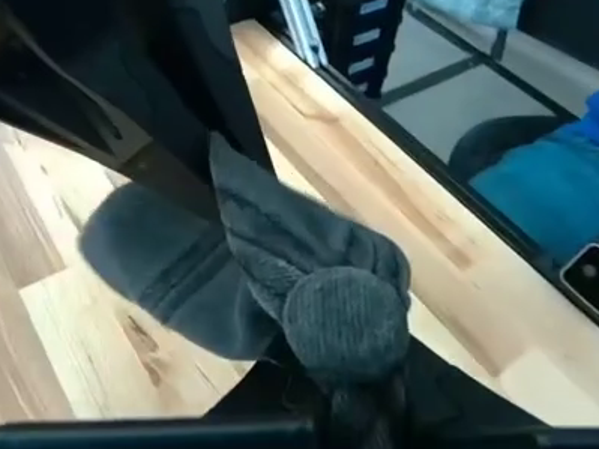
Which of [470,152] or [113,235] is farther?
[470,152]

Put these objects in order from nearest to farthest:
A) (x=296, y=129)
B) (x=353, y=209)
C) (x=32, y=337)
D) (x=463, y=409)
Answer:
1. (x=463, y=409)
2. (x=32, y=337)
3. (x=353, y=209)
4. (x=296, y=129)

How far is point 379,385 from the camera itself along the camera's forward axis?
0.238 ft

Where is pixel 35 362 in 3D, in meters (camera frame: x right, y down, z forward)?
(-0.157, 0.082, 0.287)

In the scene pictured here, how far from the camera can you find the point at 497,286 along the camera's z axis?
35.2 centimetres

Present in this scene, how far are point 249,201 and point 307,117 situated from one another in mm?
359

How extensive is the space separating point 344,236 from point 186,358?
0.749 feet

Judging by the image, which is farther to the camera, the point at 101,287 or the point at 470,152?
the point at 470,152

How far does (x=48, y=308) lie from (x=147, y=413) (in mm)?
98

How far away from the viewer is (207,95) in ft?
0.36

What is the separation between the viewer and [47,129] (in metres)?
0.12

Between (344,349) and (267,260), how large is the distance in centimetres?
2.9

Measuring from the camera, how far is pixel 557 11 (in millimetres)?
1991

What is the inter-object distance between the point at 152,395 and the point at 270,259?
22.2 cm

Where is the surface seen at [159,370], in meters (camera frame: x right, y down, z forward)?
(-0.084, 0.088, 0.291)

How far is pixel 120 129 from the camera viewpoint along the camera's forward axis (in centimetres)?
10.2

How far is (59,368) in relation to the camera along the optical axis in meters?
0.29

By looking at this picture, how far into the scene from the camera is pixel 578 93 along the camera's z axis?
2005mm

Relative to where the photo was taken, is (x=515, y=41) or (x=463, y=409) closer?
(x=463, y=409)

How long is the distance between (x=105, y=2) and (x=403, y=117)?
1.77 metres

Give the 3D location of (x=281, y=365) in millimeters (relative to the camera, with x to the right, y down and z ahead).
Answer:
(-3, 22, 74)

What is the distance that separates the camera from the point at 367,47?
675 mm

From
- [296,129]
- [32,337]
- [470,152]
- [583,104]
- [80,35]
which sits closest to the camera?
[80,35]
